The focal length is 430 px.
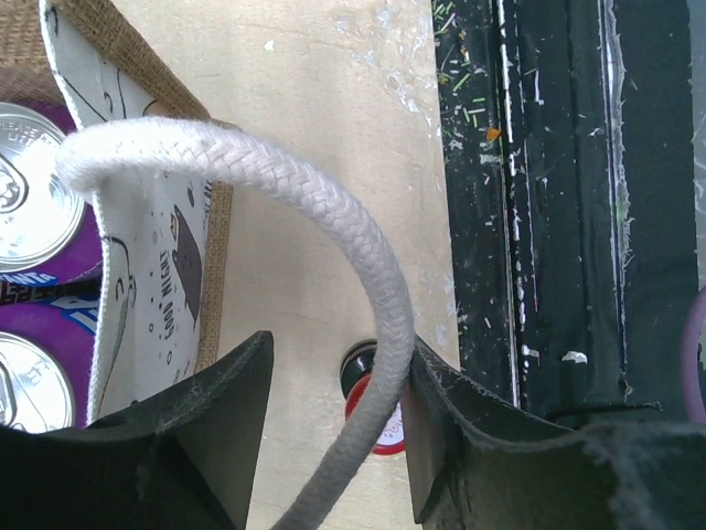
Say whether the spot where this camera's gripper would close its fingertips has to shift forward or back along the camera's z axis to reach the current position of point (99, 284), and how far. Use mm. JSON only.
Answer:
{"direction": "forward", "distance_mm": 35}

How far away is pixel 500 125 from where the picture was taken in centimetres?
26.9

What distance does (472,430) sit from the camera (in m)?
0.068

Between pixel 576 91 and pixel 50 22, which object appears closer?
pixel 50 22

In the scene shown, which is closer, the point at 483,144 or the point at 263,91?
the point at 263,91

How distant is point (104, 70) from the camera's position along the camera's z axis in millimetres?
119

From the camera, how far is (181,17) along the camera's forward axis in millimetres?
247

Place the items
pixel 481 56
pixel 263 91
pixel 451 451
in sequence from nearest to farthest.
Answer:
pixel 451 451
pixel 263 91
pixel 481 56

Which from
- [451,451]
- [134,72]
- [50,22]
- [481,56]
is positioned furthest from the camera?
[481,56]

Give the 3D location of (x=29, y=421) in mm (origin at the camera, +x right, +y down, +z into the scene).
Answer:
(-108, 50, 139)

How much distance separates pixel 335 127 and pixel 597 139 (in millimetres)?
156

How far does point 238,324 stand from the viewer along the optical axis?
255 mm

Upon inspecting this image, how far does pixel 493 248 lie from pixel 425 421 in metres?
0.203

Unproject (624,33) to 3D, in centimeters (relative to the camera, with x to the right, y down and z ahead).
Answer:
(15.7, -13.9, 25.0)

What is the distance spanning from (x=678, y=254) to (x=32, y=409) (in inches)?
12.88

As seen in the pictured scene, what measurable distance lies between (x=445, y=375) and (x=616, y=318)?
0.207 meters

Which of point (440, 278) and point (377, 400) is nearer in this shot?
point (377, 400)

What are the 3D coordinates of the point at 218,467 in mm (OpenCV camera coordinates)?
(-29, 41, 87)

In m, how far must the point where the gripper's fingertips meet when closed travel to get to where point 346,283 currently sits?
0.110

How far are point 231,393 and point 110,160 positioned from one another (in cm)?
5.8

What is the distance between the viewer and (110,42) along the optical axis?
0.388 ft

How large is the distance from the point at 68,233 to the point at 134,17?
0.175 metres

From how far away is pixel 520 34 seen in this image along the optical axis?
25.2 centimetres

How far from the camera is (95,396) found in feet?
0.378

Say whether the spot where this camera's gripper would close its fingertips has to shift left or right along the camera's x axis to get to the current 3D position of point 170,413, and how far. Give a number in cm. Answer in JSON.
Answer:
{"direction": "left", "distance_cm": 2.7}

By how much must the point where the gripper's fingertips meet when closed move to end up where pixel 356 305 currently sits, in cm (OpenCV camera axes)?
(0.7, -0.3, 11.0)

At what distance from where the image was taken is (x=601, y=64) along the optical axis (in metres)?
0.252
